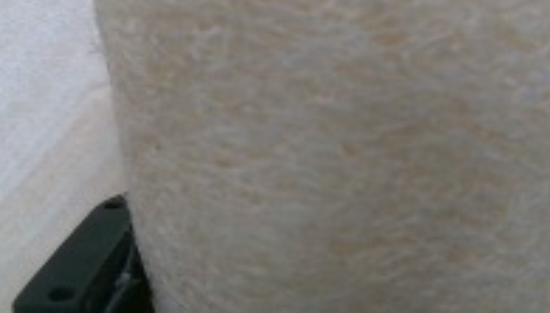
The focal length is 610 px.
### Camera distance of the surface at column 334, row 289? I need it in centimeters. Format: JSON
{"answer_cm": 4.5}

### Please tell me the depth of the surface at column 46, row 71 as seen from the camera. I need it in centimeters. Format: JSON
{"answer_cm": 12.7}

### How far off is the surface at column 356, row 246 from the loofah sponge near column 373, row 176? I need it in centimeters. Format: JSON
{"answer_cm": 0.6}

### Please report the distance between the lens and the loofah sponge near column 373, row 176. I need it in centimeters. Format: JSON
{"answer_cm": 4.2}

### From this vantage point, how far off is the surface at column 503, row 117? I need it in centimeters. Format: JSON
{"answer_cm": 4.2}

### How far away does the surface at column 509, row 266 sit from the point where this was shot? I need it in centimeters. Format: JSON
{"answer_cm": 4.7}

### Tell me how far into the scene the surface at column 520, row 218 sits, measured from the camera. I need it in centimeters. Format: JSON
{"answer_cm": 4.5}

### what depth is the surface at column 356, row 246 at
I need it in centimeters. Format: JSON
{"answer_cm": 4.4}

